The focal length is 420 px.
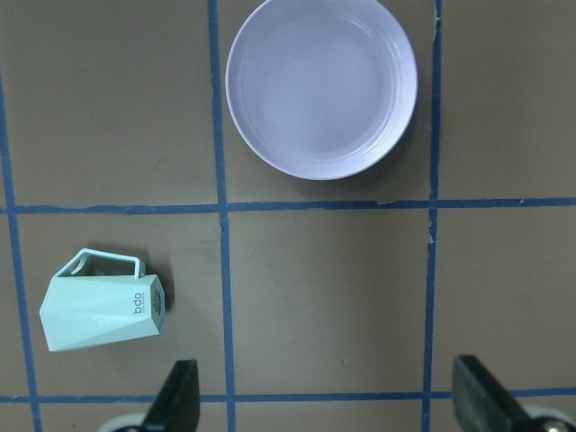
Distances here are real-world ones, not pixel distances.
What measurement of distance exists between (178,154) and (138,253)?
0.126 metres

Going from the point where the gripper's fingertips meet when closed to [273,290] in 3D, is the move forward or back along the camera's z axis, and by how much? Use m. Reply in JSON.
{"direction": "forward", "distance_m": 0.337}

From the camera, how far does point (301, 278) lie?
0.495m

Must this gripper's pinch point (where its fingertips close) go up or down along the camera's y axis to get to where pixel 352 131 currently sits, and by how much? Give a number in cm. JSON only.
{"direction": "up", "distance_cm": 15.3}

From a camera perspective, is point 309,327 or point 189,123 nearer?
point 189,123

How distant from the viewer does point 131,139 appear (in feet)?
1.543

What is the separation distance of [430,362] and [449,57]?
35.8 cm

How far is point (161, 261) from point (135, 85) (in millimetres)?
202

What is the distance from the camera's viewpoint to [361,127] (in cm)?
46.5

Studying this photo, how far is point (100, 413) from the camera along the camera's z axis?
0.518 m

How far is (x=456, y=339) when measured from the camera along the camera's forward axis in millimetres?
508

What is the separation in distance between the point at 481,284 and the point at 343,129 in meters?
0.248

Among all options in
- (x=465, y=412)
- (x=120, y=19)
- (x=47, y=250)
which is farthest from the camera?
(x=47, y=250)

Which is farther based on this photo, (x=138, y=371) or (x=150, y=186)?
(x=138, y=371)

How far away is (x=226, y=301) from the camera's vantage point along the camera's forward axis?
0.499 meters

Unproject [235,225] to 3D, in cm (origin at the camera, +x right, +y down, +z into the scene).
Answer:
(-6.4, 0.9, 48.5)

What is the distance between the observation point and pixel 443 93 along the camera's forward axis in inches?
18.31

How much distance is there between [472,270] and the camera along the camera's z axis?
49.5 centimetres

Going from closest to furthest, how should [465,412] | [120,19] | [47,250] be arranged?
[465,412] → [120,19] → [47,250]

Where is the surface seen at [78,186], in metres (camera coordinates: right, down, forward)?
(-0.242, -0.036, 0.477)

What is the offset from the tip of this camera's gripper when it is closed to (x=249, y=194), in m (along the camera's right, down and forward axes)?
(-0.059, -0.084, 0.320)

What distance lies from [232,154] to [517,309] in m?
0.386

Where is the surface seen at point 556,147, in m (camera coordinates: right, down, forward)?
(0.303, -0.081, 0.474)

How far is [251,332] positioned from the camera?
0.505 meters

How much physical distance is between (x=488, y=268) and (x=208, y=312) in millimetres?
337

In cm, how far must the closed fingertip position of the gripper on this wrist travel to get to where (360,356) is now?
37.5
